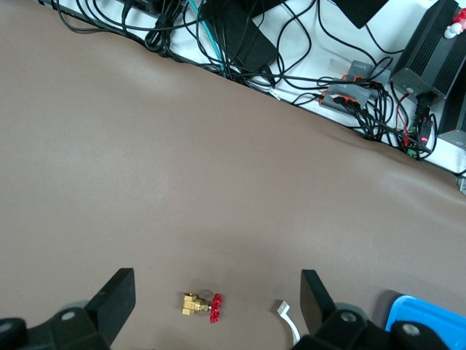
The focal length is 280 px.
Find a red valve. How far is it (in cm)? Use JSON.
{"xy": [217, 300], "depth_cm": 52.1}
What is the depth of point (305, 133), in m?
0.627
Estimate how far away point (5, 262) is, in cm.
50.8
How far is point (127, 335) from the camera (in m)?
0.525
